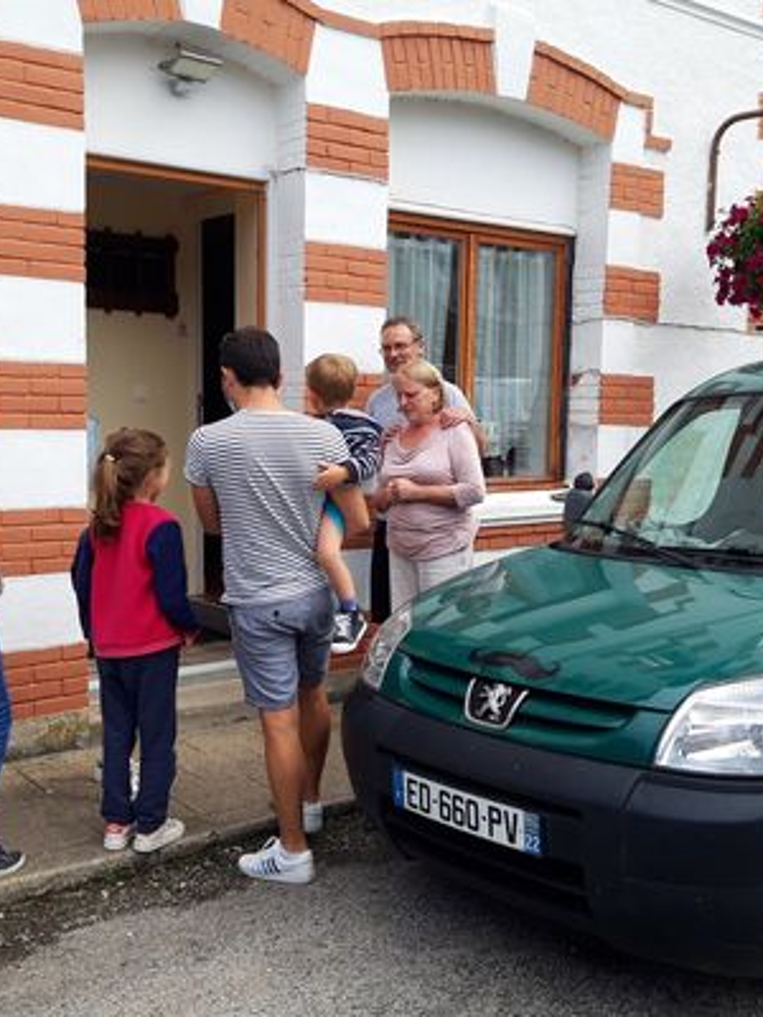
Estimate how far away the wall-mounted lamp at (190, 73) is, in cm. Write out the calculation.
Endpoints: (211, 53), (172, 94)
Actual size ≈ 26.6 cm
Apparent size = sqrt((211 - 172)^2 + (94 - 53)^2) = 57 px
Focal length ≈ 1200 px
Distance from the camera = focal length * actual size / apparent size = 1200 * 26.6 / 57 = 560.0 cm
